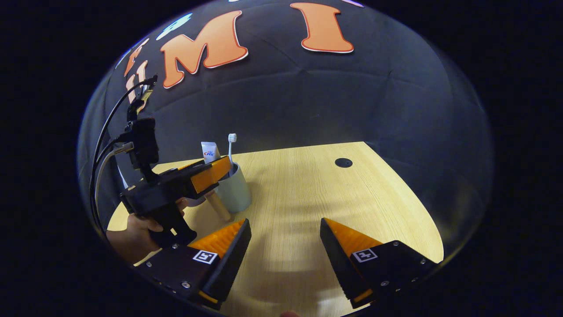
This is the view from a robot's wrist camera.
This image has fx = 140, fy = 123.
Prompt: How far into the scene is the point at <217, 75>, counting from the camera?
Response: around 34.1 cm

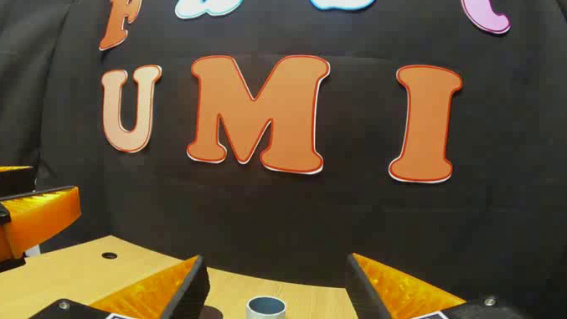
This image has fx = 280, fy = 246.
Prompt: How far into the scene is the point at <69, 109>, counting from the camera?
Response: around 78.9 cm

